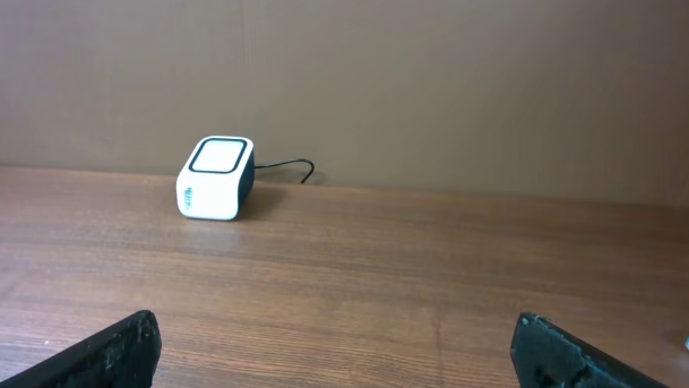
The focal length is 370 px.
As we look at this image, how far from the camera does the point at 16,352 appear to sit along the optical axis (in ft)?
0.992

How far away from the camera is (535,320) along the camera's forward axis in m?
0.087

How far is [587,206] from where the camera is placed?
0.595 m

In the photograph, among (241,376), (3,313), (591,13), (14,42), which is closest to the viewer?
(241,376)

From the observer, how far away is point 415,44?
54.3 centimetres

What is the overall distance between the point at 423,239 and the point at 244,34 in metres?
0.404

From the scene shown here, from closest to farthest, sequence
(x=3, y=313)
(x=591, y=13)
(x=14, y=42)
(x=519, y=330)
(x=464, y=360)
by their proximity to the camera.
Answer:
(x=519, y=330) < (x=464, y=360) < (x=3, y=313) < (x=591, y=13) < (x=14, y=42)

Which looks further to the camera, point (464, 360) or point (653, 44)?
point (653, 44)

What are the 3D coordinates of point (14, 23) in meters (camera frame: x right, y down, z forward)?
(-0.534, -0.276, 0.576)

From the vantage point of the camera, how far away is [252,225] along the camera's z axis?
1.661ft

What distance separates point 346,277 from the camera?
41.0 cm

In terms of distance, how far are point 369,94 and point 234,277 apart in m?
0.345

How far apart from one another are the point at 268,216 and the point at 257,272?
129 millimetres

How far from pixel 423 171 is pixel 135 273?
1.474 feet

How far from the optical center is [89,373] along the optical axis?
0.222 ft

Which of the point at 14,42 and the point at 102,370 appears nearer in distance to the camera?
the point at 102,370

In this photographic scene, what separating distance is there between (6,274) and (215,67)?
1.264ft

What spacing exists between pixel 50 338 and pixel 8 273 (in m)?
0.142

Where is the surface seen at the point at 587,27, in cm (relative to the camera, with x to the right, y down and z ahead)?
(33.9, -23.2, 51.5)

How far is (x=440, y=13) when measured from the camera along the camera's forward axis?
522mm

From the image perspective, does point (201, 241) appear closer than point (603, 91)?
Yes

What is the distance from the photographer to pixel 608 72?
53.7cm

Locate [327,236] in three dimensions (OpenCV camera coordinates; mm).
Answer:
(-23, 57, 485)
